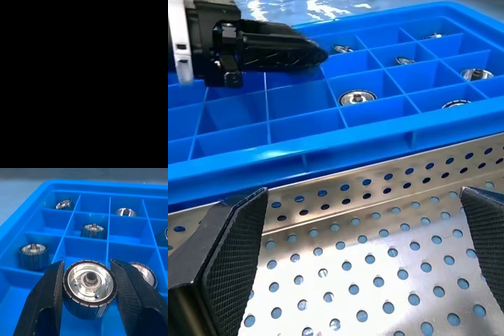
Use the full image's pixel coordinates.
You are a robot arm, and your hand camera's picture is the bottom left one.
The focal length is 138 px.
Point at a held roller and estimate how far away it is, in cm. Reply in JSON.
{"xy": [89, 287], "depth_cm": 8.9}
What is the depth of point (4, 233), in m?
0.135
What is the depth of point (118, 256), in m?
0.159
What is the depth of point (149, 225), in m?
0.169
